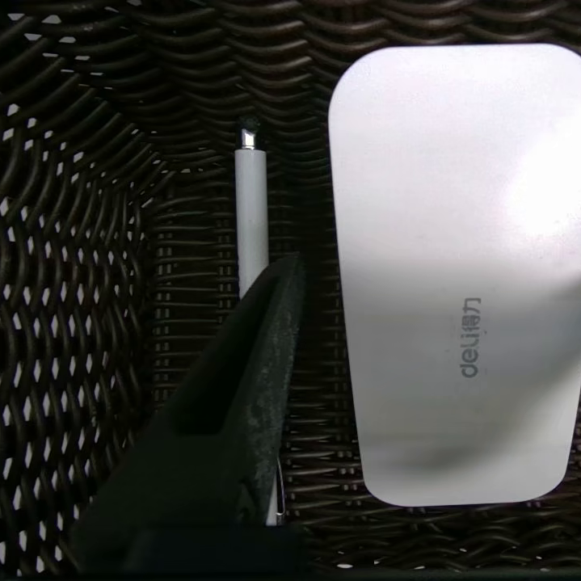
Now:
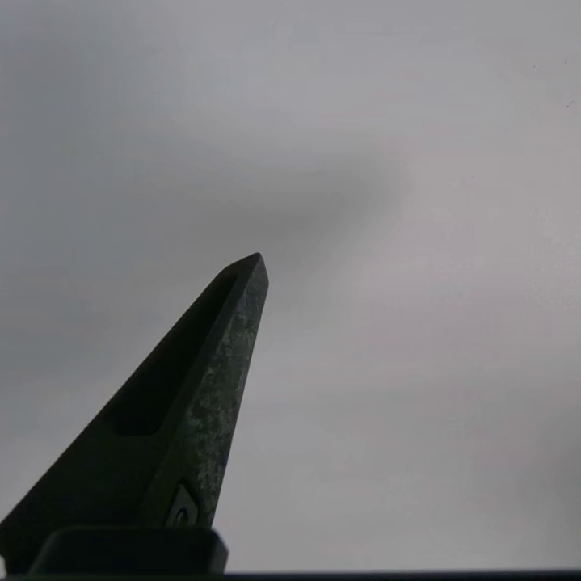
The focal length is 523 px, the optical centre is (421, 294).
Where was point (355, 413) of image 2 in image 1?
out of view
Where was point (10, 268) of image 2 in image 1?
out of view
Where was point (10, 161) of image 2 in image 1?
out of view
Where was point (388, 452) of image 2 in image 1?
out of view
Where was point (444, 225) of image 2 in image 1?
out of view
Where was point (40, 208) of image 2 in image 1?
out of view
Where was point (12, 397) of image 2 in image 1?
out of view
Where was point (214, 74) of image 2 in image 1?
out of view
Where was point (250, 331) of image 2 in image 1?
on the gripper
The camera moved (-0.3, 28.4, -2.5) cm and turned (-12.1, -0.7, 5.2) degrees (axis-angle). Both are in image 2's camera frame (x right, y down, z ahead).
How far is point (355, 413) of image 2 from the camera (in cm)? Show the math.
Match in image 1: out of view, so can't triangulate
Estimated depth ≈ 25.9 cm
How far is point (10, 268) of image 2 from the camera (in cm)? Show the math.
Match in image 1: out of view, so can't triangulate
Estimated depth ≈ 24.4 cm
